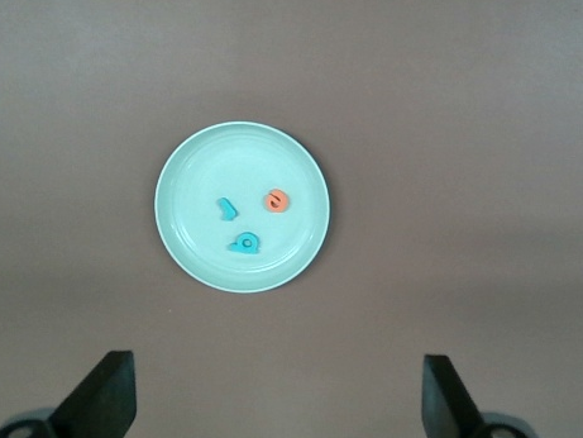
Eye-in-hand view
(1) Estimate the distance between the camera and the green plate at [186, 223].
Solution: Around 23.1 in.
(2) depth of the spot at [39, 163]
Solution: Around 23.3 in.
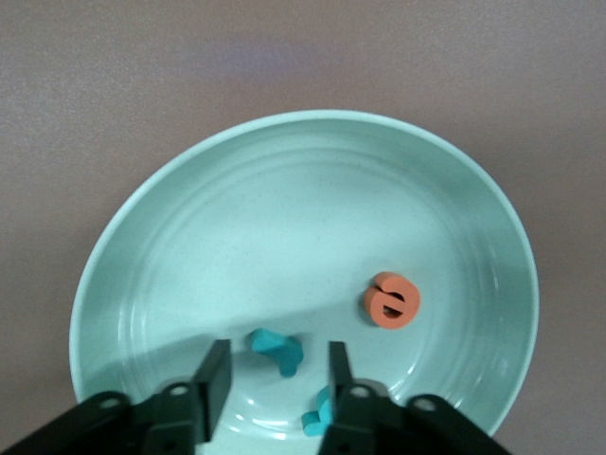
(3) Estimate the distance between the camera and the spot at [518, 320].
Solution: Around 6.7 in.
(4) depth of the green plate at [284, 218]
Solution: Around 6.4 in.
